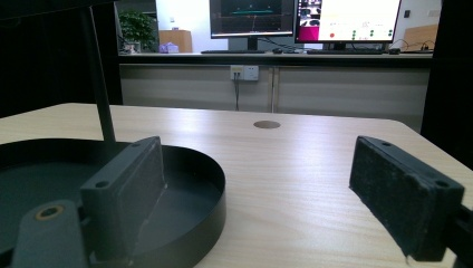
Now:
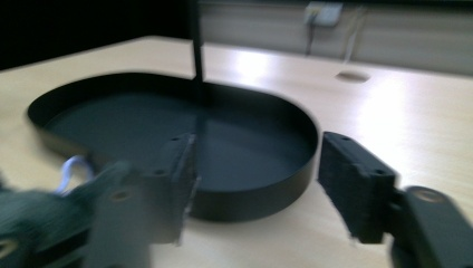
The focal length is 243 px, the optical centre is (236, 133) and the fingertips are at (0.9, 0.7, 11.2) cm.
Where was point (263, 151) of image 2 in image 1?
[176, 205]
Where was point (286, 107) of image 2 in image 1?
[195, 158]
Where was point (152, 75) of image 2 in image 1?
[62, 139]
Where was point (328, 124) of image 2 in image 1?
[245, 169]
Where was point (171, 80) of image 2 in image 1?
[84, 143]
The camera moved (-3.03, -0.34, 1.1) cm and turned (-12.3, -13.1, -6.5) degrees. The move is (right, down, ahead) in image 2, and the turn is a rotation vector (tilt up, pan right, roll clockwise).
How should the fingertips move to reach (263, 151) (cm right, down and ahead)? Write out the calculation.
Match in image 1: (176, 205)
Lens distortion: small
Without the rotation = (176, 205) rotated by (12.3, 13.1, 6.5) degrees = (230, 146)
Shift in x = 230 - 263 = -33 px
Pixels from centre = 230 - 236 = -6 px
Depth = (focal length * move right - pixels from centre * move ahead) / shift = (243 * (-3.03) - (-6) * 1.1) / (-33) = (-736.29 - (-6.6)) / (-33) = -729.69 / (-33) = 22.1 cm
Right of the camera = (x - centre x) * depth / focal length = (263 - 236) * 22.1 / 243 = 2.5 cm
Down from the camera = (y - centre y) * depth / focal length = (151 - 133) * 22.1 / 243 = 1.6 cm
Offset = (right, down, depth) - fingertips = (2.5, 1.6, 22.1) - (0.9, 0.7, 11.2) = (1.6, 0.9, 10.9) cm
Would the fingertips close on that exact spot? no
